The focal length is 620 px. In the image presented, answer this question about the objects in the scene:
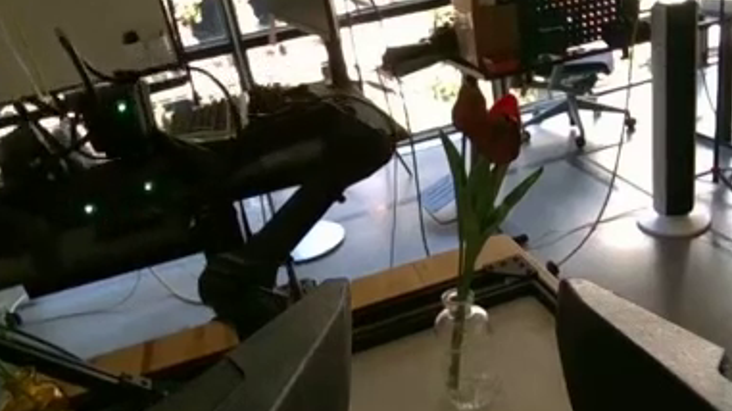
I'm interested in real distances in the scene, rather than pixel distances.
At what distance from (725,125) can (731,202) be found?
624 millimetres

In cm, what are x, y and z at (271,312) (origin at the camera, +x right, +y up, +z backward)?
(-11.6, -13.3, -79.2)

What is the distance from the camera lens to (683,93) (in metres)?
2.379

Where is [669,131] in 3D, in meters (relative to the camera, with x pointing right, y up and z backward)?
(1.235, 0.301, -2.444)

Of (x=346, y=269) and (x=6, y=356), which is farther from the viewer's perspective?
(x=346, y=269)

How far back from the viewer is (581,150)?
3470 mm

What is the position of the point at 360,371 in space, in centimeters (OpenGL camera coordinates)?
(-0.6, -20.6, -77.7)

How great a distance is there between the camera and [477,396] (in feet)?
2.220

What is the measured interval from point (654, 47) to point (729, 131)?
1018 mm

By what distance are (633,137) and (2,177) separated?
11.298 feet

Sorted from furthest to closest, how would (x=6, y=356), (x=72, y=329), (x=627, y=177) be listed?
(x=627, y=177) > (x=72, y=329) > (x=6, y=356)

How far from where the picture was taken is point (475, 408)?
26.65 inches

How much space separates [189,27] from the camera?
136.22 inches

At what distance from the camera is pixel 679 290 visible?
2.155 m

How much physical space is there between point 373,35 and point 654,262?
2039mm

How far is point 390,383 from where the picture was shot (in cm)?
74.5

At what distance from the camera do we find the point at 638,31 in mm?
2451

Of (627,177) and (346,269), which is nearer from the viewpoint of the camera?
(346,269)

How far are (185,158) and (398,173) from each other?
2.959 meters

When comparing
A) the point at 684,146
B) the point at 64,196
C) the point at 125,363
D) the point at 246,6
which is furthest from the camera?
the point at 246,6

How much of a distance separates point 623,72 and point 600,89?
0.576 feet

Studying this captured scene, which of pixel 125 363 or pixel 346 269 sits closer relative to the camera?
pixel 125 363

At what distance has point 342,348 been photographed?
0.294 ft
